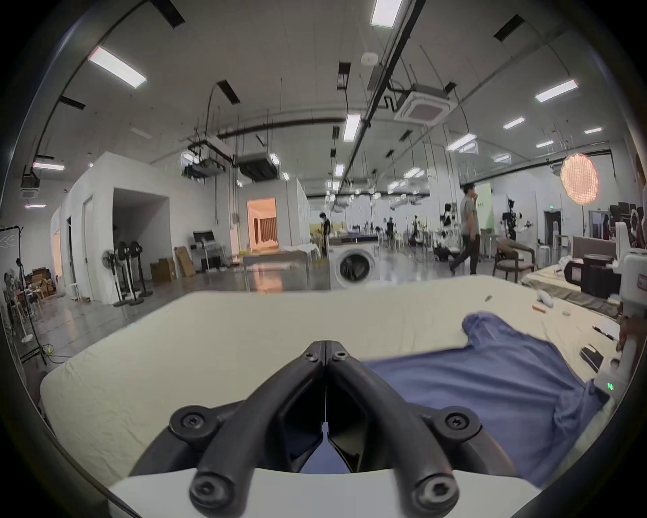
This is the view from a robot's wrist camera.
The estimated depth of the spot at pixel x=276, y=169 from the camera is 6.5 metres.
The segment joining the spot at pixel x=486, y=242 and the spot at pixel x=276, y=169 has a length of 7.6 metres.
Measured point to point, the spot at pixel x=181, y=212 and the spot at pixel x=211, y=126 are 3.3 metres apart.
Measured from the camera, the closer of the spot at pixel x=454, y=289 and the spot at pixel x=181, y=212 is the spot at pixel x=454, y=289.
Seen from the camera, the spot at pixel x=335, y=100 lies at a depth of 4.8 metres.
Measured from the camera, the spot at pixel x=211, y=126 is 5.0 metres away.
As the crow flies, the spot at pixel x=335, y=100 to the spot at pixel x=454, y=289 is 6.6 metres.
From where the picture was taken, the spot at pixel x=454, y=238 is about 4.7 metres away.
